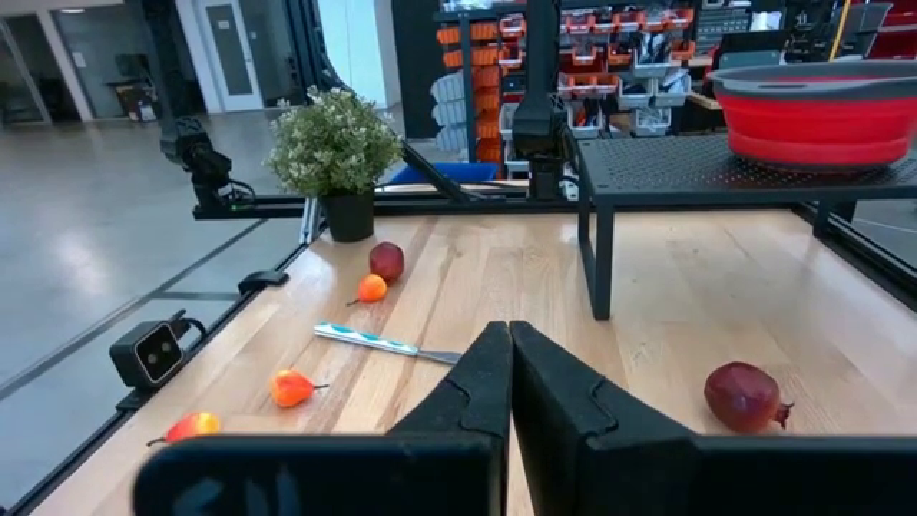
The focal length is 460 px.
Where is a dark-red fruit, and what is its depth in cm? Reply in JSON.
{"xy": [740, 389], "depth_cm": 31.9}
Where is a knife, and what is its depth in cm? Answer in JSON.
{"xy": [330, 330], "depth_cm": 47.6}
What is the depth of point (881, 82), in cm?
33.8
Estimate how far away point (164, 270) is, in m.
2.710
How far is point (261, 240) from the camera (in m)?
3.084
